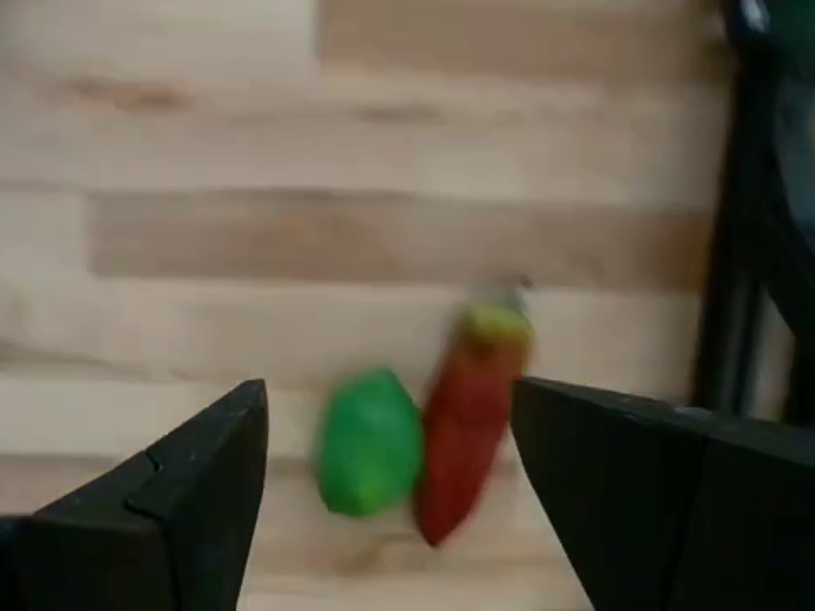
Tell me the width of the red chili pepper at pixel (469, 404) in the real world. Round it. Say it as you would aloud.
Four centimetres
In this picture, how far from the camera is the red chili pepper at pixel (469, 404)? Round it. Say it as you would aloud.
Twenty-five centimetres
